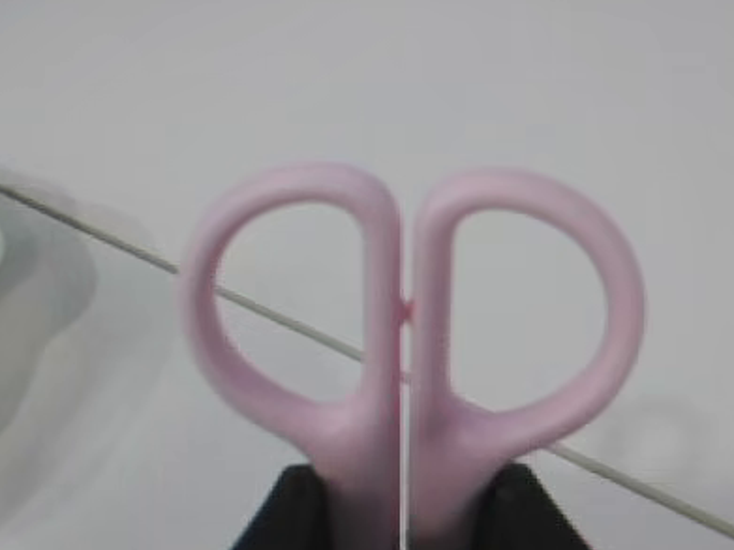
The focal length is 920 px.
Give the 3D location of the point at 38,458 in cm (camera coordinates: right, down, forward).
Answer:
(-11.8, 6.6, 33.8)

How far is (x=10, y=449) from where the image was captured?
34.4 cm

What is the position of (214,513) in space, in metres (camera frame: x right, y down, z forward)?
(-0.050, 0.079, 0.307)

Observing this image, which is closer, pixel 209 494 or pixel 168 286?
pixel 209 494

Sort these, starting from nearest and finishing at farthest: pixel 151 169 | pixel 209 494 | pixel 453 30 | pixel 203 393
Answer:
pixel 209 494
pixel 203 393
pixel 151 169
pixel 453 30

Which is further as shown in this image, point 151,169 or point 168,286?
point 151,169

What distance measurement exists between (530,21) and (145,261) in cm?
24.5

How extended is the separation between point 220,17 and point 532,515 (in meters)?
0.507

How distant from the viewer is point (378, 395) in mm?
109

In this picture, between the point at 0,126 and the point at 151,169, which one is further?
the point at 0,126

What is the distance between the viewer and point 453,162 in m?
0.422

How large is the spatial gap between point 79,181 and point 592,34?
270 mm

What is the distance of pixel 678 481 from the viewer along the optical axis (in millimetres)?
283

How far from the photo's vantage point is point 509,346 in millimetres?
336

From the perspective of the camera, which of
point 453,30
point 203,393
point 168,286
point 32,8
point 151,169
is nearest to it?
point 203,393

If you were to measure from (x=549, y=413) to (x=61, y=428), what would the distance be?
27.4cm

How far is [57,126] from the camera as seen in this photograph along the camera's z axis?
0.503 metres

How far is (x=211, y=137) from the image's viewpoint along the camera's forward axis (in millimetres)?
472

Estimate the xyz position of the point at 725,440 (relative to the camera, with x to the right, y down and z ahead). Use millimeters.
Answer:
(115, 53, 291)

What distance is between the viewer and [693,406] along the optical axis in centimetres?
30.2

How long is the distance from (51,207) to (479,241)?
21.0 centimetres

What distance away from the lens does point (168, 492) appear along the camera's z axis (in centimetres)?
31.7

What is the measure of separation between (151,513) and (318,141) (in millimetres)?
208
